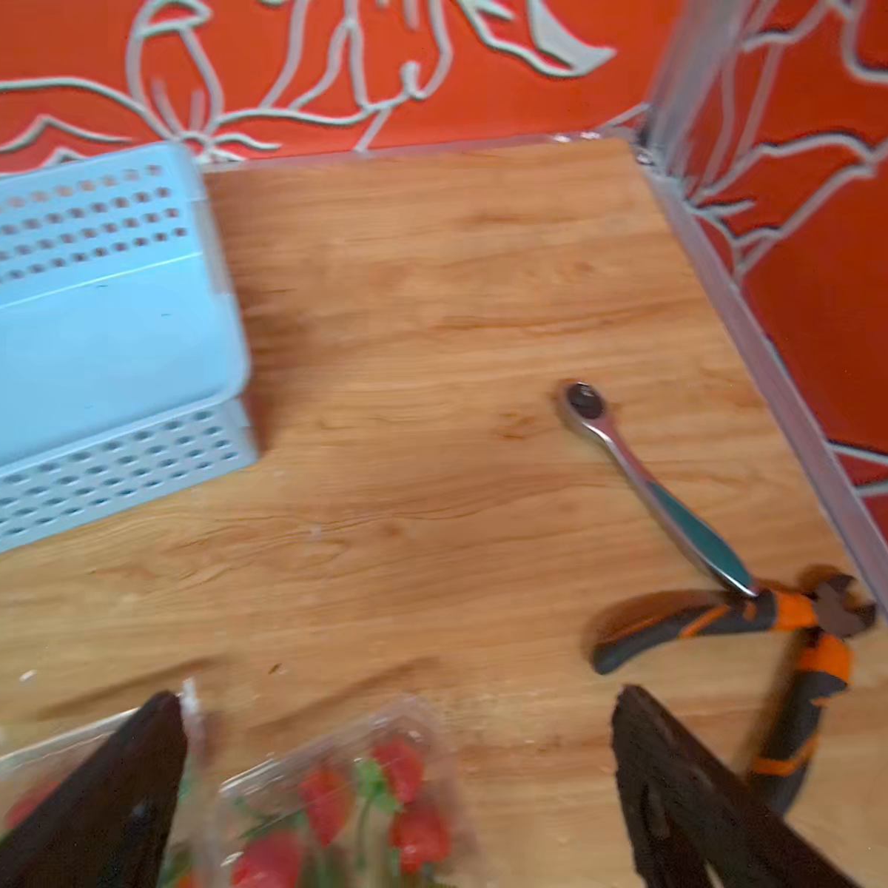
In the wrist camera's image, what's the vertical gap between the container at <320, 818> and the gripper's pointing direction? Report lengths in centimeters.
Should be 16.2 cm down.
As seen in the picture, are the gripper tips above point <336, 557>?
No.
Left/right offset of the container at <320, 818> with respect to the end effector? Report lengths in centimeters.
For the container at <320, 818>: 4.0 cm to the left.
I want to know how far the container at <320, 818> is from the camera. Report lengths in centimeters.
I'd estimate 23.0 cm.
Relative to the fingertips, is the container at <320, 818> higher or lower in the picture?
In the picture, the container at <320, 818> appears lower than the fingertips.
